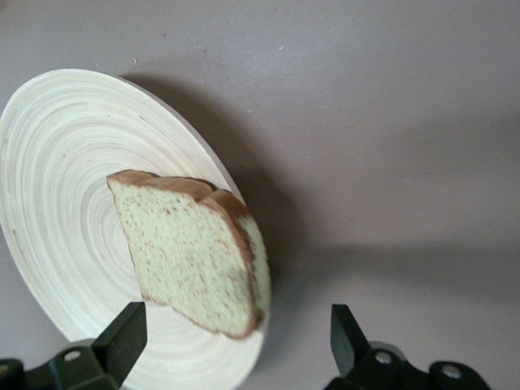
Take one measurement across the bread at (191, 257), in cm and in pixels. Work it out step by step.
True span: about 11.1 cm
Endpoints: (167, 177), (214, 333)
Apparent span = sqrt((214 - 167)^2 + (333 - 177)^2) = 163 px
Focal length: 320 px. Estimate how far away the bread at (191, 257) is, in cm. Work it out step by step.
Depth = focal length * true span / apparent span = 320 * 11.1 / 163 = 21.8 cm
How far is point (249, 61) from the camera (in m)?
0.205
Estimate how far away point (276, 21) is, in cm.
19.0
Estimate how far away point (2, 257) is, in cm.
43.6
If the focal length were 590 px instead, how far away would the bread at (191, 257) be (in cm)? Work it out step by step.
Depth = focal length * true span / apparent span = 590 * 11.1 / 163 = 40.2 cm
